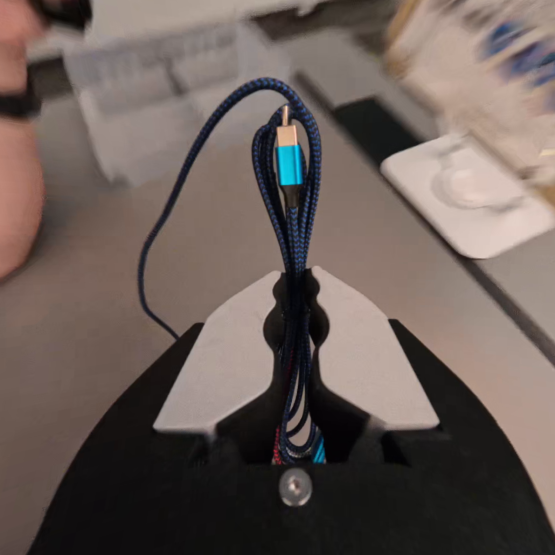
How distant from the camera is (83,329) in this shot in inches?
13.91

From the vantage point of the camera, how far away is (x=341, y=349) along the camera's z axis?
8.1 centimetres

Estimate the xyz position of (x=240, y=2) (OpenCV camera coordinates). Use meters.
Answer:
(-0.277, -2.159, 2.374)

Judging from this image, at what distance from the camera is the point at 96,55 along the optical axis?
1.626ft

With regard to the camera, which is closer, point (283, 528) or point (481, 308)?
point (283, 528)

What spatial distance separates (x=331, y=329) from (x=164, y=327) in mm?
298

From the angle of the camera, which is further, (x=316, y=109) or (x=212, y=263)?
(x=316, y=109)

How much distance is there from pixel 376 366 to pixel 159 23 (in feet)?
10.061

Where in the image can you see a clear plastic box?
(152,63)

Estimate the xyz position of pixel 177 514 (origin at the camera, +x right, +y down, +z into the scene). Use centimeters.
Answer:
(-1.6, 4.0, 4.6)

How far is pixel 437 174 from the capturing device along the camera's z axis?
434mm

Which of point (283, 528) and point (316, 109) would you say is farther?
point (316, 109)

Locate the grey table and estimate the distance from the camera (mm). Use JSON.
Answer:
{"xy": [426, 290], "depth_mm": 342}

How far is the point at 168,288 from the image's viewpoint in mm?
373

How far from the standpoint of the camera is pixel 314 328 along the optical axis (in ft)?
0.341

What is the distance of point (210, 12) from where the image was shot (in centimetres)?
235.6

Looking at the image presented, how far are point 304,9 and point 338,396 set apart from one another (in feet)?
10.814

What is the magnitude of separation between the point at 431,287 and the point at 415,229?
0.304 feet

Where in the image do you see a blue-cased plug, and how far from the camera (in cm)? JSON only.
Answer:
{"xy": [287, 161], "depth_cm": 11.6}

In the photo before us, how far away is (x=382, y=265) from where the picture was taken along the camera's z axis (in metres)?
0.366
